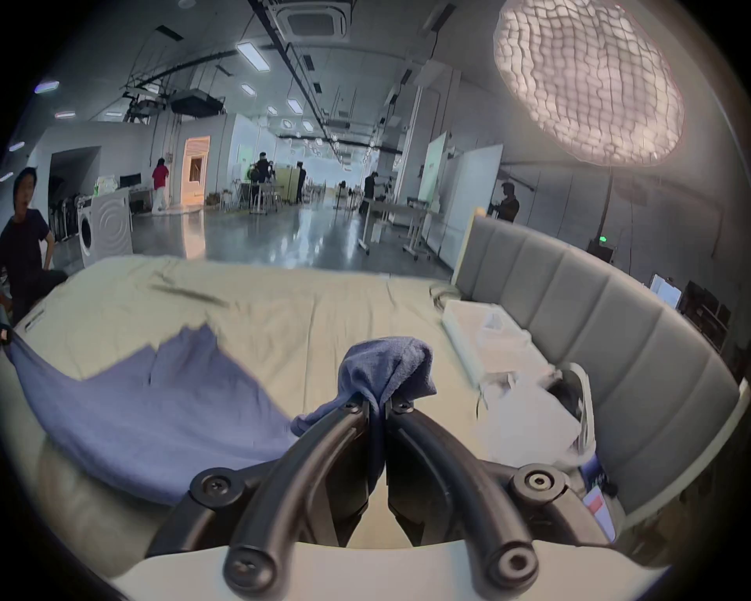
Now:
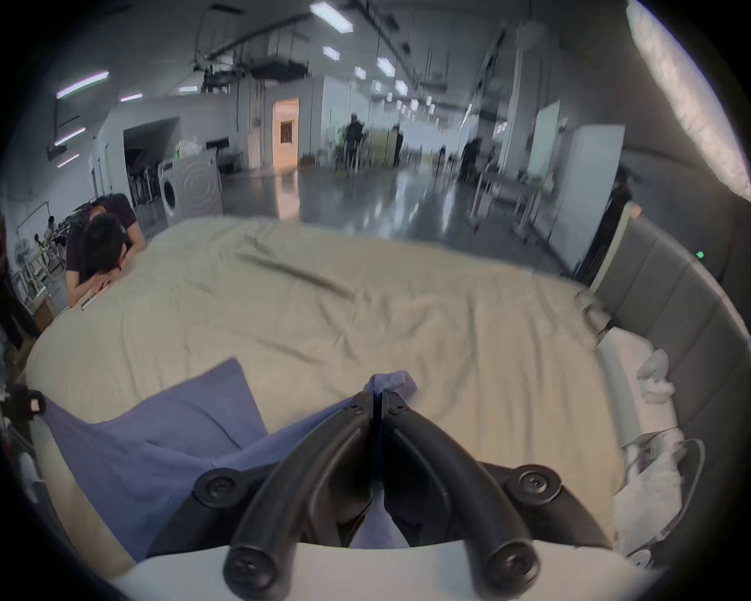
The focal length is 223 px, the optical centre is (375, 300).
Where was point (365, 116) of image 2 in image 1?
[272, 153]
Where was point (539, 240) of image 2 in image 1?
[431, 255]
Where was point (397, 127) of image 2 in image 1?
[300, 163]
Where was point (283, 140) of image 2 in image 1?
[192, 178]
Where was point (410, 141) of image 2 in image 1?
[314, 177]
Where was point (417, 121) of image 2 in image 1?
[322, 157]
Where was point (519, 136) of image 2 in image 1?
[413, 165]
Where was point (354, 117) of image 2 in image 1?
[263, 155]
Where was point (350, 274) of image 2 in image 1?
[229, 291]
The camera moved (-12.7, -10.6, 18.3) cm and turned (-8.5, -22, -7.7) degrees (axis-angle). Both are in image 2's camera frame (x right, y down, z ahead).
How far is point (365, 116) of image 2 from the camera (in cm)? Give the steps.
Same point in image 1: (272, 153)
Lens distortion: too large to triangulate
Estimated depth ≈ 499.4 cm
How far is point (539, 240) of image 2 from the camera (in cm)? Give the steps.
Same point in image 1: (431, 255)
Lens distortion: too large to triangulate
Estimated depth ≈ 261.0 cm
